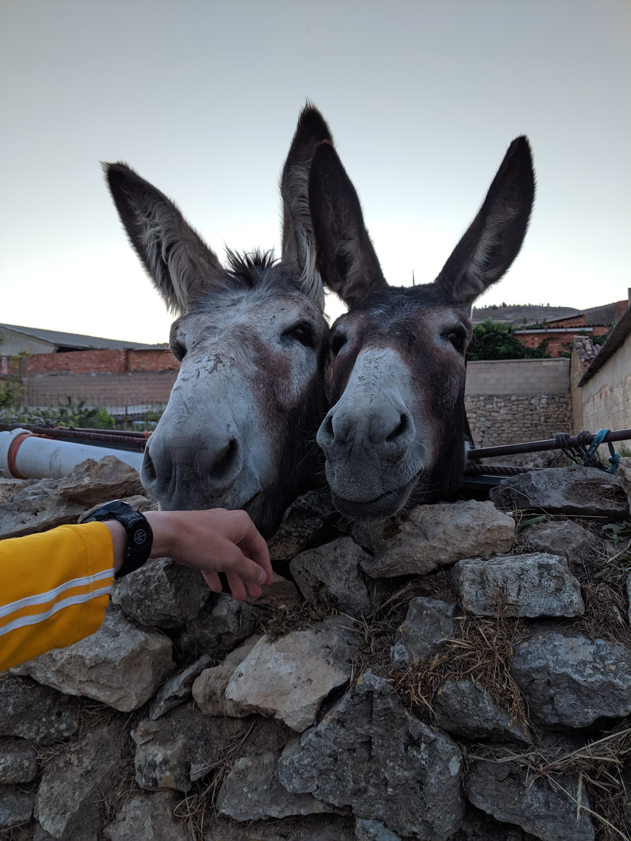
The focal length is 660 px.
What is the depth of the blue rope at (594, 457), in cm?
124.0
